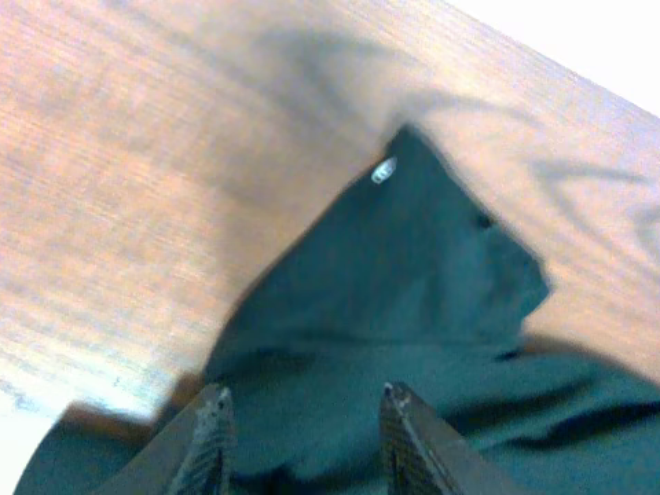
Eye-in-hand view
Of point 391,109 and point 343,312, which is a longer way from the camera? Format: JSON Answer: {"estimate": "point 391,109"}
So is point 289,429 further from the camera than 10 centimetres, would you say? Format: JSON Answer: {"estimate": true}
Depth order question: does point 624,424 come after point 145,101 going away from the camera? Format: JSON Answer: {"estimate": true}
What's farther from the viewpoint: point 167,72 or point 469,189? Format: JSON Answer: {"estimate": "point 469,189"}
